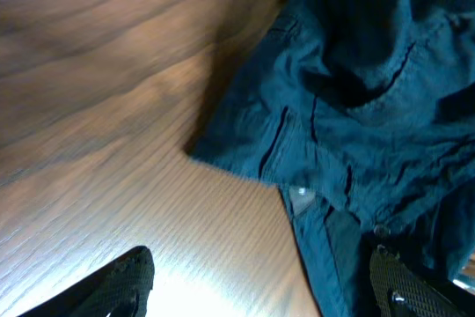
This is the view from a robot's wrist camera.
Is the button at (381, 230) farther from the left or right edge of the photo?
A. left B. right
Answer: A. left
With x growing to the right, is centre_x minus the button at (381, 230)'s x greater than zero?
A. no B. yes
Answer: A. no
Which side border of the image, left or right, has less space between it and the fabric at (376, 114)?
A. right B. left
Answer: A. right
